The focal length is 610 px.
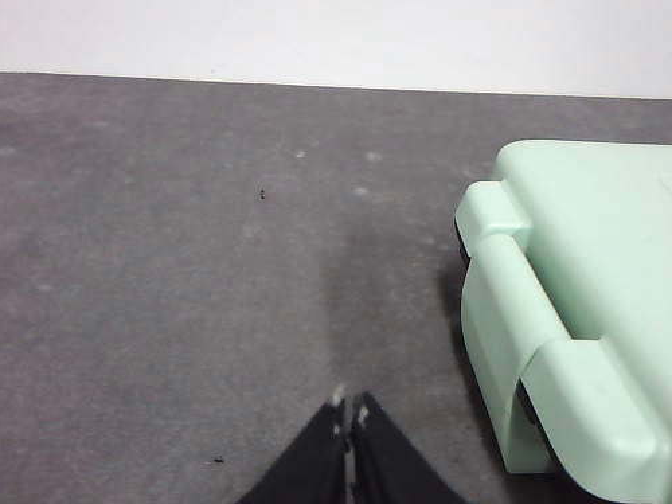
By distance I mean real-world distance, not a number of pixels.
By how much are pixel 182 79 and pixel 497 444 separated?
1.791 feet

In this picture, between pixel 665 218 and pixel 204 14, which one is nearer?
pixel 665 218

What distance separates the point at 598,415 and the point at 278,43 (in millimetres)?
571

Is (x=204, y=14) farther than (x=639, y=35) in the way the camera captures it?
No

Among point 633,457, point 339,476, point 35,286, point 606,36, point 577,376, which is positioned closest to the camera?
point 339,476

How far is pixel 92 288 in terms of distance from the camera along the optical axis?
0.345 meters

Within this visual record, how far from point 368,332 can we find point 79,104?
0.421 m

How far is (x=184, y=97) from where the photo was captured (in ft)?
2.074

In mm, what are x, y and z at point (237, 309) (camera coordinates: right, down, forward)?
(-54, 32, 335)

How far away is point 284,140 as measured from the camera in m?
0.548

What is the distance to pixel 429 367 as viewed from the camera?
0.304m

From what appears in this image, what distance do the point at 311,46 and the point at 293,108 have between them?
0.085m

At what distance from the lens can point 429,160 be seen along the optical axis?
528 millimetres

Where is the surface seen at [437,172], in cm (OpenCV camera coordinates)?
(8.5, -6.6, 50.9)

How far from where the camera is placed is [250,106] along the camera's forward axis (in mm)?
623

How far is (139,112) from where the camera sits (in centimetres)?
58.8

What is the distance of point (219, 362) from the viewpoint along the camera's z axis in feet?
0.980

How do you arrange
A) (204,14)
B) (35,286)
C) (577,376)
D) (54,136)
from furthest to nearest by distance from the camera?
(204,14), (54,136), (35,286), (577,376)

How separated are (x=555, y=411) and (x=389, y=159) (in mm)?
360

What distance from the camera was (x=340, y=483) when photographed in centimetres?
10.3

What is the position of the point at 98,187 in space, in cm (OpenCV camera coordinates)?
(-17.1, -4.7, 44.8)

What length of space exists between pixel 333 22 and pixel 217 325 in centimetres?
43.8

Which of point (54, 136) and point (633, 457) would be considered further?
point (54, 136)
